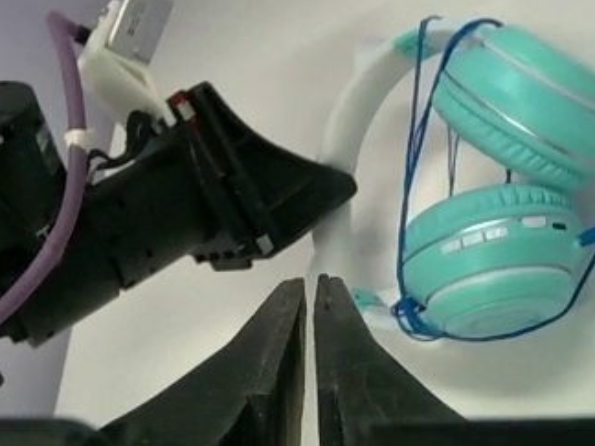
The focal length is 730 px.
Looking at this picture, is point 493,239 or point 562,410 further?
point 562,410

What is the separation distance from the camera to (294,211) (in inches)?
16.17

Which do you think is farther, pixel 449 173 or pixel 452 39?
pixel 449 173

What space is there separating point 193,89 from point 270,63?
11.58 inches

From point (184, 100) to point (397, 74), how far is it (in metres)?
0.123

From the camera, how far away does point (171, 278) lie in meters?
0.681

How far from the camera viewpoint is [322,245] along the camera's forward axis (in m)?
0.450

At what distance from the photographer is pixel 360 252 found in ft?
1.634

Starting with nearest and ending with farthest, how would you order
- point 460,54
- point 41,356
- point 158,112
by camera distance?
point 460,54 < point 158,112 < point 41,356

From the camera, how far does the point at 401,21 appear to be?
1.764ft

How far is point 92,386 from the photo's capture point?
0.739m

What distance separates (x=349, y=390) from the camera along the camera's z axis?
84 mm

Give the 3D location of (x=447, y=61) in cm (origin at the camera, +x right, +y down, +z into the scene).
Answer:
(7.3, -7.9, 34.9)

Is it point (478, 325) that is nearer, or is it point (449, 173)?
point (478, 325)

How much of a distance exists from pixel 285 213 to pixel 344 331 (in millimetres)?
297

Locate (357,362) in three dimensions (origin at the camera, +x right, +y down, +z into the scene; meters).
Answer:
(0.008, 0.018, 0.096)

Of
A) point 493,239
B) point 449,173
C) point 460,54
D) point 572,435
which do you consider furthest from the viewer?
point 449,173

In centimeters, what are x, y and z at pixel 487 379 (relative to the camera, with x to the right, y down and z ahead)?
(10.4, 8.5, 39.4)

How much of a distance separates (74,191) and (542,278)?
208 millimetres

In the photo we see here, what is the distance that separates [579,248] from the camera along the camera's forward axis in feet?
1.070

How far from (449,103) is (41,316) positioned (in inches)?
8.39

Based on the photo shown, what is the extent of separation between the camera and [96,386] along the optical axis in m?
0.732

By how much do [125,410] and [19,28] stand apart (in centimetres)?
92.7
